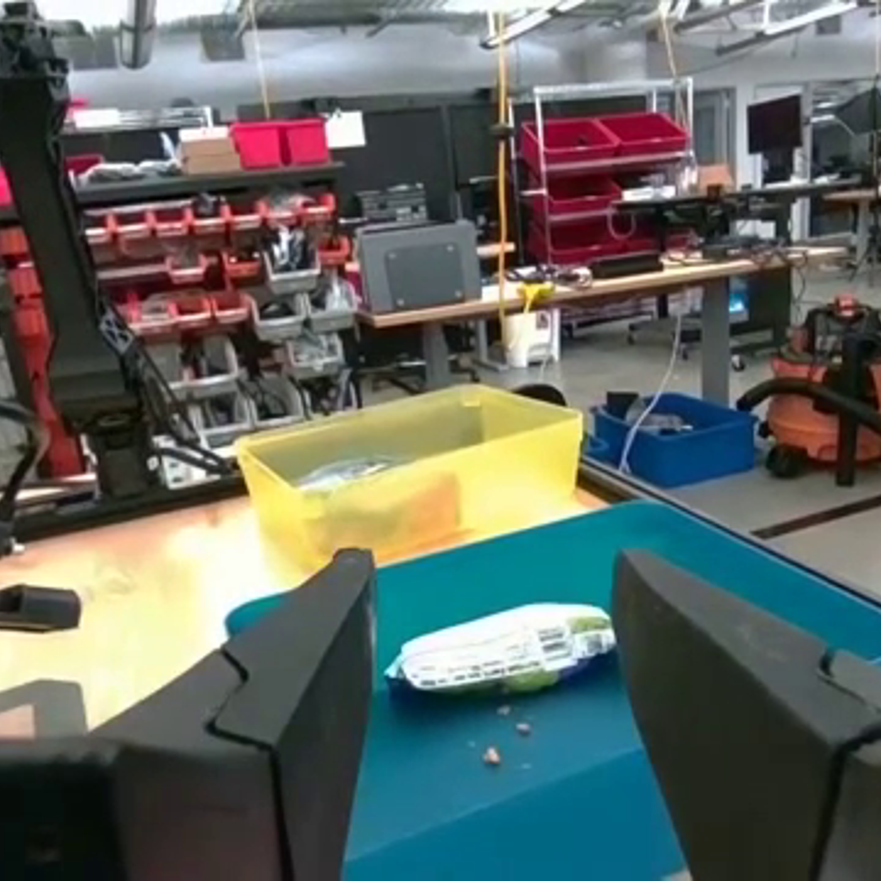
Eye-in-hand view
Could you work out how far sideways the hand has to go to line up with the blue tray at x=554, y=816? Reply in plain English.
Seen from the wrist camera, the blue tray at x=554, y=816 is offset from the fingertips by 0.035 meters right.

Depth of the blue tray at x=554, y=816 from the viewer? Reply in plain English.
The z-distance from the camera to the blue tray at x=554, y=816 is 0.269 meters.

you need to point at the blue tray at x=554, y=816 - up or down in your camera picture? Reply in plain English.
Seen from the hand camera, aiming at the blue tray at x=554, y=816 calls for a shift down.

